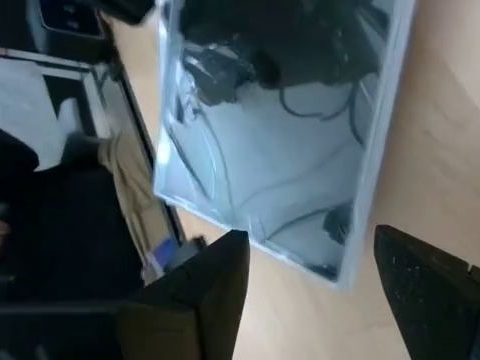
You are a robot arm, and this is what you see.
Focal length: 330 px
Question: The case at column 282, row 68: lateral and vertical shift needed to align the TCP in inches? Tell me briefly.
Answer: I'd say 0.4 inches left and 2.0 inches up.

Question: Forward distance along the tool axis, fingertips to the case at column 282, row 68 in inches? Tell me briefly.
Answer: Roughly 2.0 inches.

